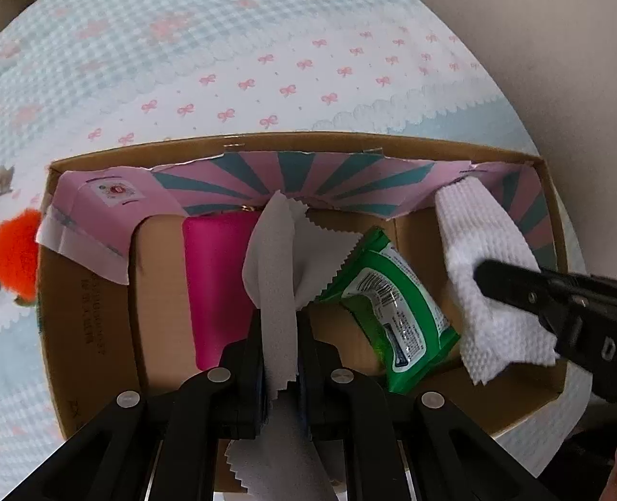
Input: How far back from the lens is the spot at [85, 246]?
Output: Its depth is about 5.2 inches.
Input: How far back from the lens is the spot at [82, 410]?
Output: Its depth is about 4.1 inches.
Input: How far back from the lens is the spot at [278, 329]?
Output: Its depth is about 3.7 inches.
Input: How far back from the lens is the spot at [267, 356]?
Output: Its depth is about 3.5 inches.
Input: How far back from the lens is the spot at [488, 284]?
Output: Its depth is about 4.8 inches.
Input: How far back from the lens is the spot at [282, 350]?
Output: Its depth is about 3.5 inches.
